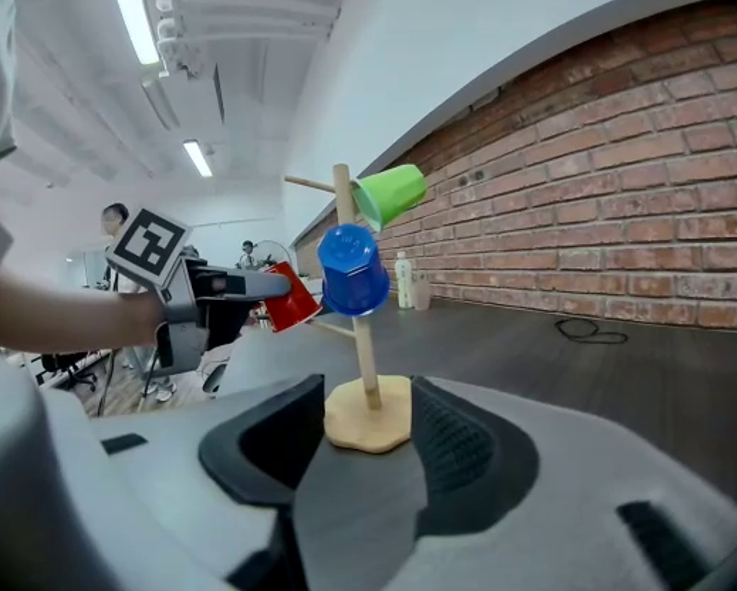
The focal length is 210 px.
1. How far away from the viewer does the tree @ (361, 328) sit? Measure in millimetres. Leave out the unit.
273
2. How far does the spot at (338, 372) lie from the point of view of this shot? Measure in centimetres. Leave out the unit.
42.7
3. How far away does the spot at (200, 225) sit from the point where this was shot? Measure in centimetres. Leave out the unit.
380.8
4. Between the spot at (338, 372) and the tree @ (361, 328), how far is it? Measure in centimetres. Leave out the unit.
19.9
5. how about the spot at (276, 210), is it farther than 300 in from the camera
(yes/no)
no
